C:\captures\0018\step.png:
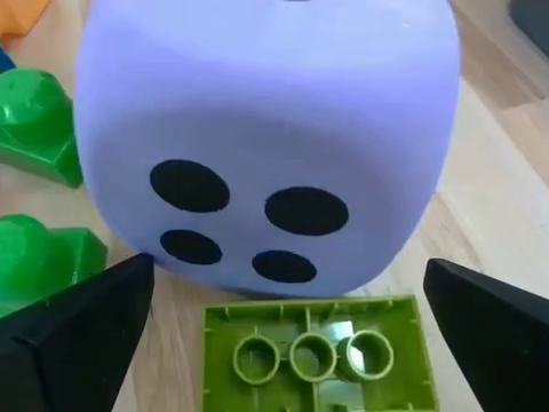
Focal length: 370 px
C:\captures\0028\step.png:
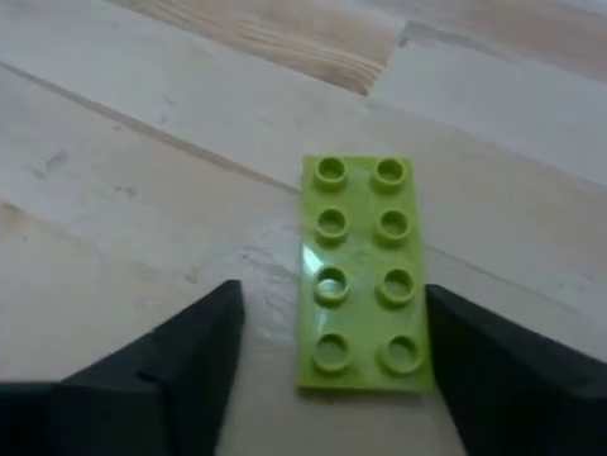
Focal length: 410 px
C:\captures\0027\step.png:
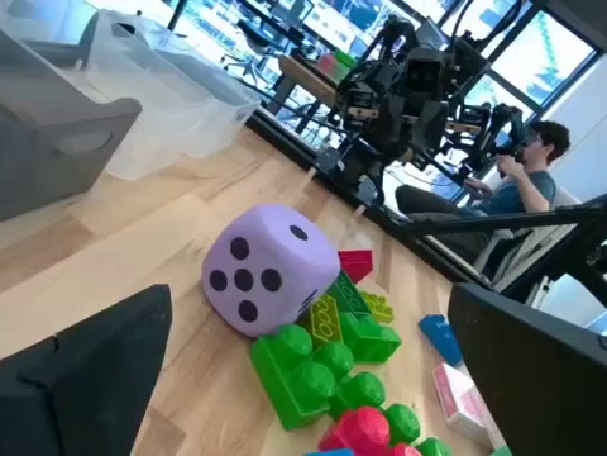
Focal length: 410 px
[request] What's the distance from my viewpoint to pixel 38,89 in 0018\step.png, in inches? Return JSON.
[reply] {"estimate_in": 5.1}
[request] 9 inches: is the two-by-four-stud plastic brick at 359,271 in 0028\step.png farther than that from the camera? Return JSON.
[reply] {"estimate": false}
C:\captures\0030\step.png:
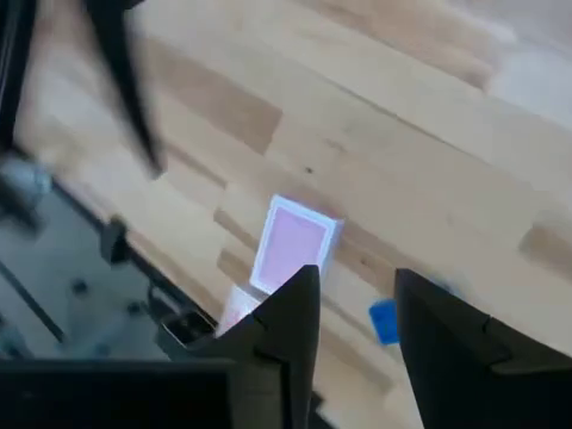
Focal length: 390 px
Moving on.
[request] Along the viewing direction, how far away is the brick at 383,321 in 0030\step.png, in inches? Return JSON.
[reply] {"estimate_in": 11.9}
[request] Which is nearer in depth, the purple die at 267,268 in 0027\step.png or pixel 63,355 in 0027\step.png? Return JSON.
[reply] {"estimate": "pixel 63,355 in 0027\\step.png"}
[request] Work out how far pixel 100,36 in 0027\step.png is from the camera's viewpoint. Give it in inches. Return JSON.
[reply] {"estimate_in": 18.4}
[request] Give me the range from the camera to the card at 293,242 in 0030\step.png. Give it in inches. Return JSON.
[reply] {"estimate_in": 13.5}
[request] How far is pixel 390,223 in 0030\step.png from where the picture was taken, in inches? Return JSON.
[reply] {"estimate_in": 12.4}
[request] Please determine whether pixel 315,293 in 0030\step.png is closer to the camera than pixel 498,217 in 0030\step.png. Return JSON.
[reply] {"estimate": true}
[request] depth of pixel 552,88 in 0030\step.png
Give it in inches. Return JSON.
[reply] {"estimate_in": 9.7}
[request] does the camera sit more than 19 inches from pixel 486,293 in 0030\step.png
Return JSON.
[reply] {"estimate": false}
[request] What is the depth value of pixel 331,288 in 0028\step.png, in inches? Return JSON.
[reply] {"estimate_in": 3.8}
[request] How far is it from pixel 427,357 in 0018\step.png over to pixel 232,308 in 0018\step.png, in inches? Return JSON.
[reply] {"estimate_in": 2.3}
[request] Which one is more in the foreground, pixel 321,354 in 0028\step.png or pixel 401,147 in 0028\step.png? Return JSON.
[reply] {"estimate": "pixel 321,354 in 0028\\step.png"}
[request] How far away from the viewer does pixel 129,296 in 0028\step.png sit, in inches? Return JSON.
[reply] {"estimate_in": 3.7}
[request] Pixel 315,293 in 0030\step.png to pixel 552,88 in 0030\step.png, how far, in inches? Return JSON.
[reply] {"estimate_in": 10.1}
